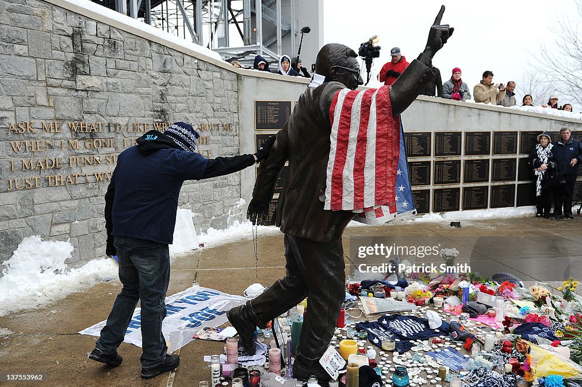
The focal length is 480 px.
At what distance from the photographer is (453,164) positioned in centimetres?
962

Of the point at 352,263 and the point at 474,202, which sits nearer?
the point at 352,263

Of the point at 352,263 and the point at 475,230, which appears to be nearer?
the point at 352,263

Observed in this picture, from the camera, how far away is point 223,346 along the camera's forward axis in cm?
379

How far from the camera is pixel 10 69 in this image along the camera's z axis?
506cm

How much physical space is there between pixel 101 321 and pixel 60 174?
211 centimetres

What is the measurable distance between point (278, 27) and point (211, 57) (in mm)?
12415

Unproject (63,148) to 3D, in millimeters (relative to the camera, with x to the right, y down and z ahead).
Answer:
(-2627, -518, 5569)

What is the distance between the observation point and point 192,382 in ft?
10.6

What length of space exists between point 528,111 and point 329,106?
28.5ft

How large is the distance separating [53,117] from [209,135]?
8.15 ft

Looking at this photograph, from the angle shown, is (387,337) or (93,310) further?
(93,310)

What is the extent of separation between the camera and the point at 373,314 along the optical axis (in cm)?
436

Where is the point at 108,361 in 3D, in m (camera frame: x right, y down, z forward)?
(-1.28, 1.18, 3.38)

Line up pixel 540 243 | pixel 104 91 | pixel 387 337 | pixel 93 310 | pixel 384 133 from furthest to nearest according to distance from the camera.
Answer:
pixel 540 243 → pixel 104 91 → pixel 93 310 → pixel 387 337 → pixel 384 133

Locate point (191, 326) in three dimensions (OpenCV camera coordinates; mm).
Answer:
(-855, 1149, 4151)

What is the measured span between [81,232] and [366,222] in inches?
158

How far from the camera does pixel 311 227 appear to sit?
3.02m

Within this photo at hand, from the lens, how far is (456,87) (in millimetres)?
10109

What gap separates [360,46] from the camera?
8.52 metres

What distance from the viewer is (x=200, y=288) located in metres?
5.14

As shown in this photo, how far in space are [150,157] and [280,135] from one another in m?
0.89

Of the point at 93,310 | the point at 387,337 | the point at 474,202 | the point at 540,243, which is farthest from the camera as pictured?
the point at 474,202
